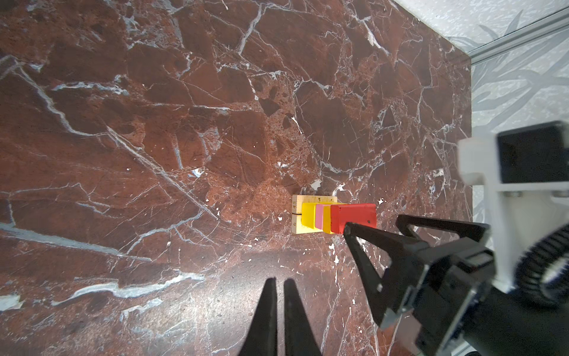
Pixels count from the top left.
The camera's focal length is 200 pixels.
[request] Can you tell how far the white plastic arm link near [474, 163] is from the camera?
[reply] The depth is 5.2 in.
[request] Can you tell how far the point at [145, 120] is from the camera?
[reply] The depth is 8.4 in.
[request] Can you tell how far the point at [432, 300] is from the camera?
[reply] The depth is 5.2 in.
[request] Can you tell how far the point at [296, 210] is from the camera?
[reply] The depth is 11.2 in.
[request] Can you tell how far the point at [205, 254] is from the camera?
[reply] The depth is 9.4 in.
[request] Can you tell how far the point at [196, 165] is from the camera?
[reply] The depth is 9.3 in.
